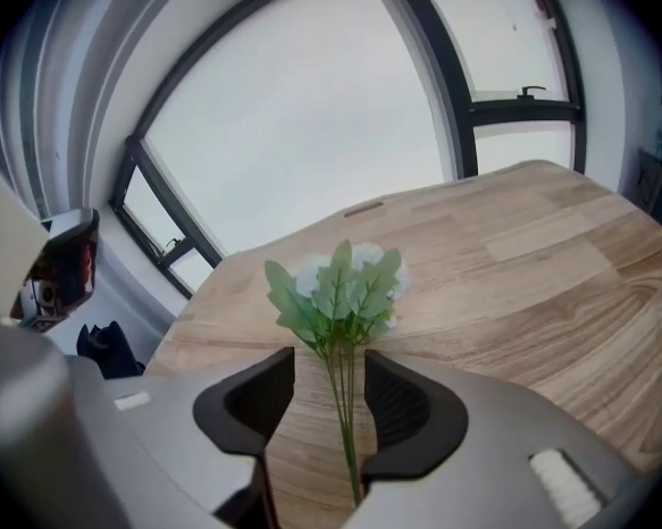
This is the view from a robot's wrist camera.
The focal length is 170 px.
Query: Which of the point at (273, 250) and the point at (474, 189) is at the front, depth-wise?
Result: the point at (474, 189)
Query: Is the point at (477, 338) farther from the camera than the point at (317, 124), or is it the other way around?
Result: the point at (317, 124)
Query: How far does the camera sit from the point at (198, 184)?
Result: 34.2 in
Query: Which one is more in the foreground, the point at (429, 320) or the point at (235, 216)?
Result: the point at (429, 320)
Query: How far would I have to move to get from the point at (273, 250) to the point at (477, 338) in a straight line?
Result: 21.4 in
